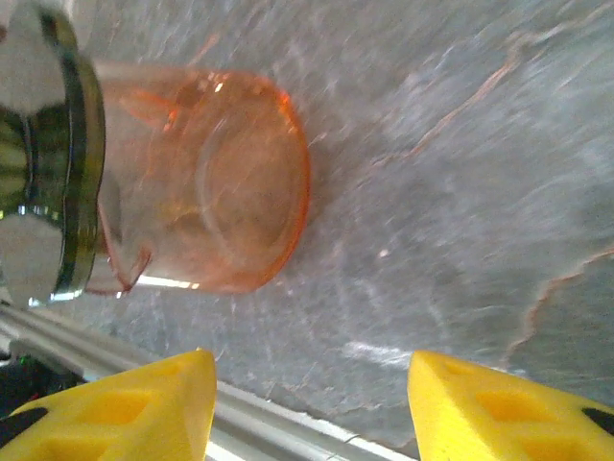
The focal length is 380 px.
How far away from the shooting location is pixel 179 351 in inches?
9.28

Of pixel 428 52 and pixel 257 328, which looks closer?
pixel 428 52

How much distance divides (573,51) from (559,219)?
0.154 feet

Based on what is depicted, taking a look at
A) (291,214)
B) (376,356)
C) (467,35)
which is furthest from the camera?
(291,214)

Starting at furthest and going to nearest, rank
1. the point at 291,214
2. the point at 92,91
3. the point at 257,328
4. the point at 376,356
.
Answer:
the point at 257,328 > the point at 291,214 > the point at 376,356 > the point at 92,91

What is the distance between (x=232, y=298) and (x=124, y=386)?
13.0 centimetres

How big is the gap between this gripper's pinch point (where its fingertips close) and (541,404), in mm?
49

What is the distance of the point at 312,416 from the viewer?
0.167 metres

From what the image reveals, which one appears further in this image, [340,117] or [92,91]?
[340,117]

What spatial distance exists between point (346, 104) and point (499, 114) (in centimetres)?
5.9

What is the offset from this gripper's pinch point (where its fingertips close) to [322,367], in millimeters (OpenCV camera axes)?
(5, 26, 70)

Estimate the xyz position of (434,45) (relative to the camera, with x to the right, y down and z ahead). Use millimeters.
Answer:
(43, -63, 129)

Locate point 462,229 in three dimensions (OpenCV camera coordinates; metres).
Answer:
(0.050, 0.001, 0.124)

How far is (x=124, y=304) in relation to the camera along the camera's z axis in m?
0.283

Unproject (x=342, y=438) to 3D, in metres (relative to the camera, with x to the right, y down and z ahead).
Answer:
(0.013, 0.089, 0.157)

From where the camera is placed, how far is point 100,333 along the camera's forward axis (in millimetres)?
313

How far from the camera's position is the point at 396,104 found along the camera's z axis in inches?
5.44

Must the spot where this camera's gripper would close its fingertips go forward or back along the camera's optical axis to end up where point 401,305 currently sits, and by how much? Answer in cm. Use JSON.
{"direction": "forward", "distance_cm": 4.6}

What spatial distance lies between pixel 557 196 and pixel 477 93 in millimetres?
41

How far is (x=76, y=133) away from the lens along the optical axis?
0.091 metres

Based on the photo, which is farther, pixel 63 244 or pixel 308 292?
pixel 308 292

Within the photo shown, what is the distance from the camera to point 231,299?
201 mm

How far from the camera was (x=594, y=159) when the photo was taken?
0.333 ft

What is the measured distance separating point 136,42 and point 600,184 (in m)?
0.282

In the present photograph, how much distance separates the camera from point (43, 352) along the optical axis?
416mm

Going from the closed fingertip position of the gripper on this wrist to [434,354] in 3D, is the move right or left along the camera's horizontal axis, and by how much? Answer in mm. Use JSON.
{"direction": "right", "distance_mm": 28}

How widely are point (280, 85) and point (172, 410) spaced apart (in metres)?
0.147
